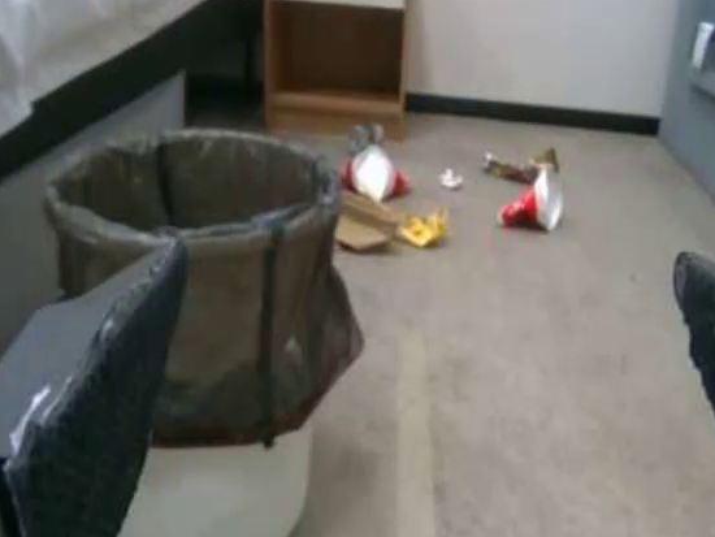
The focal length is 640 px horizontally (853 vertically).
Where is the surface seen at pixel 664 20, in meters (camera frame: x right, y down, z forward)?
(0.873, -0.529, 1.795)

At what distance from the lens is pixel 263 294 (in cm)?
46.6

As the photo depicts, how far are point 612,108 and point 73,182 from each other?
1709mm

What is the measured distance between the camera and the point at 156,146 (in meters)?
0.615

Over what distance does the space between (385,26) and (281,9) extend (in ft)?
0.955

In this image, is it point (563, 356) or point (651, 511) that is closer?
point (651, 511)

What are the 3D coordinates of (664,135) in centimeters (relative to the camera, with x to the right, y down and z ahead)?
(87.7, -28.4, 180.8)

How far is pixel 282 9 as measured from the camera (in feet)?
5.436

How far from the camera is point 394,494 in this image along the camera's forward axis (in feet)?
2.111

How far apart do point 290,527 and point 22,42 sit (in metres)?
0.460

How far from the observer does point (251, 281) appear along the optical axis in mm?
456

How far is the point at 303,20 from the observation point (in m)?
1.759

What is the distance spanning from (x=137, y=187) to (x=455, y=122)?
1358 millimetres

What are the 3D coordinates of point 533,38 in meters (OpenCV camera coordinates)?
(0.511, -0.500, 1.835)

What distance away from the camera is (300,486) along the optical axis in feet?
1.885

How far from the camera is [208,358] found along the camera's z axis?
1.519ft

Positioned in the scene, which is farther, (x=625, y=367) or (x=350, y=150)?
(x=350, y=150)

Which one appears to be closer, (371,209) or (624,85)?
(371,209)

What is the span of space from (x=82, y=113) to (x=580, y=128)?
1.461m

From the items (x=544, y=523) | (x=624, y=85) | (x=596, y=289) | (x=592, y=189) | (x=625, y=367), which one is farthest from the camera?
(x=624, y=85)

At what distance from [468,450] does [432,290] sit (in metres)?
0.328

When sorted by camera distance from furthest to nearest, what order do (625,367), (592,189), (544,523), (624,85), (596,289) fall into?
1. (624,85)
2. (592,189)
3. (596,289)
4. (625,367)
5. (544,523)

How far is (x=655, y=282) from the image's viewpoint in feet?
3.554
